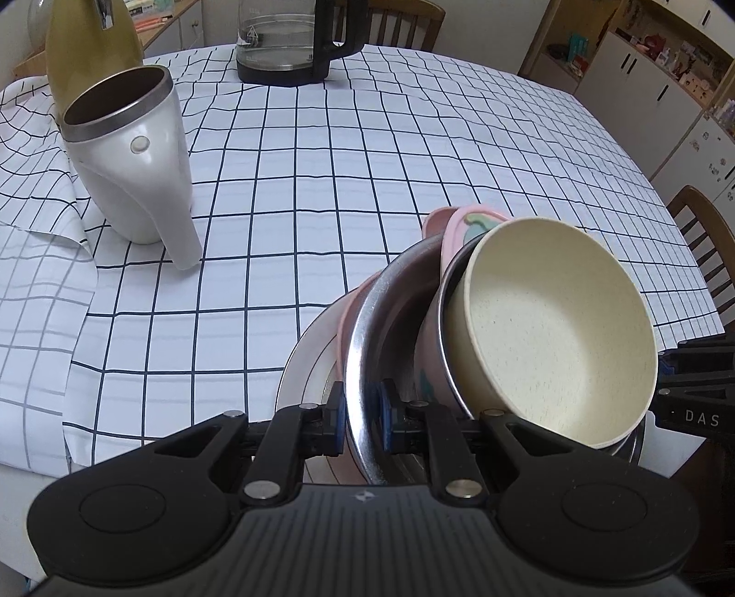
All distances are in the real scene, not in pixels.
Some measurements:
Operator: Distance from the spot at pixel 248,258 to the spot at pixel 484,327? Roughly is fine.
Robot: It comes to 189 millimeters.
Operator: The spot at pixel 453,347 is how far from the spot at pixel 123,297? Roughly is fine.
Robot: About 249 millimeters, straight-line.
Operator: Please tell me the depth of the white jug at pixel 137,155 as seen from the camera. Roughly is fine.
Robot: Close to 158 millimeters.
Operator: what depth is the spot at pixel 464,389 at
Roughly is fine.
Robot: Roughly 121 millimeters from the viewpoint.
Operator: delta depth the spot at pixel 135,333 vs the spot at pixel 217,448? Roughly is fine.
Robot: Just about 147 millimeters.
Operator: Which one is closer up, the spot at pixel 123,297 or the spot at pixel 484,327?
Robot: Going with the spot at pixel 484,327.
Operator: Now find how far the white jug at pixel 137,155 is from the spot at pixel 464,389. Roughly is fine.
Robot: The distance is about 214 millimeters.
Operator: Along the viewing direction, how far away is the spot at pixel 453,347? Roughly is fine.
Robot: That's 123 millimeters.
